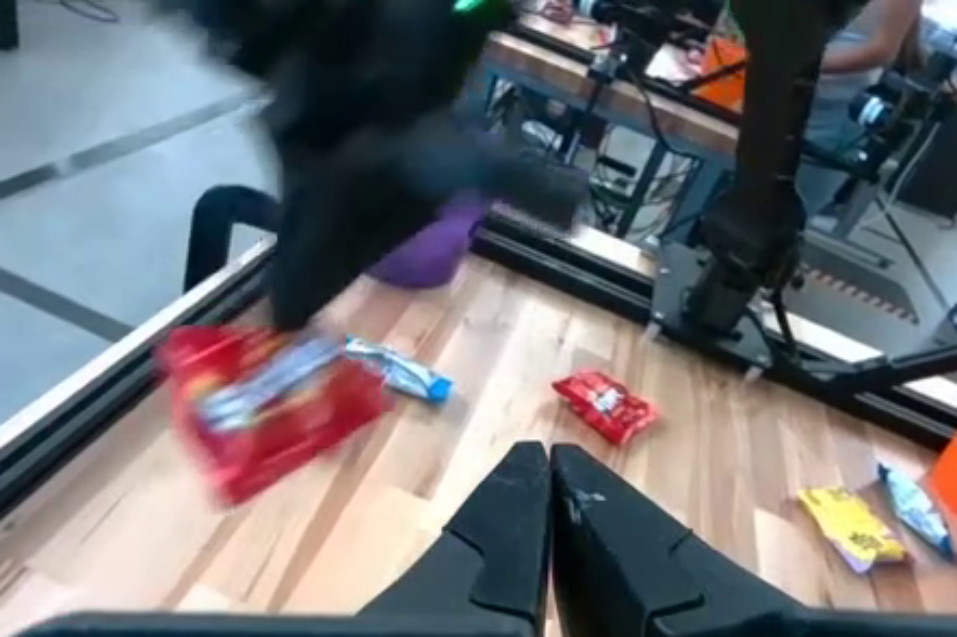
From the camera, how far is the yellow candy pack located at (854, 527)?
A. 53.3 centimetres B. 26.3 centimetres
A.
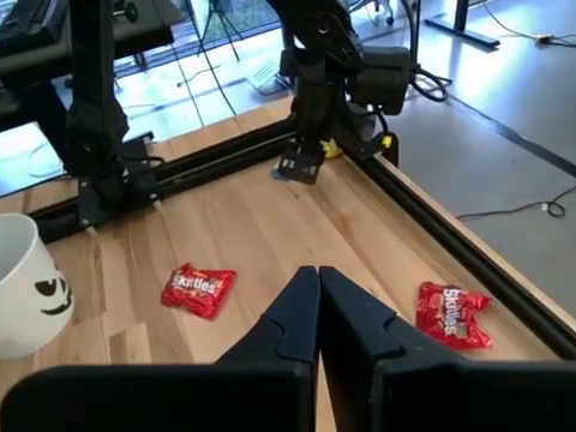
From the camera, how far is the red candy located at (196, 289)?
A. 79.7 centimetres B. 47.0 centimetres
B.
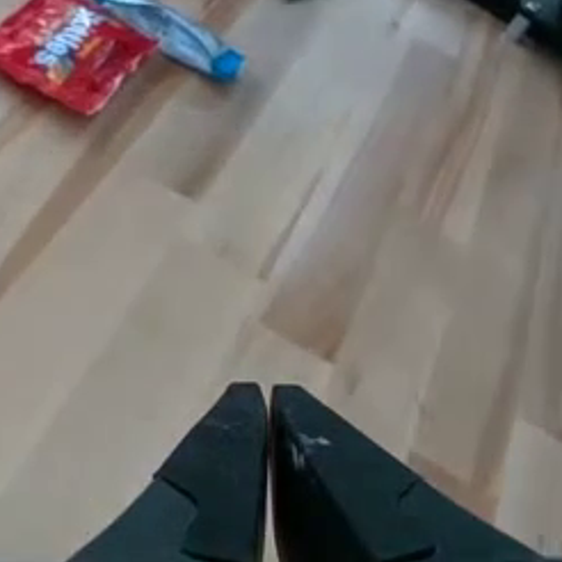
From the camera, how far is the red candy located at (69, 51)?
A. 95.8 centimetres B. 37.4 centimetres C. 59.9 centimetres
B.
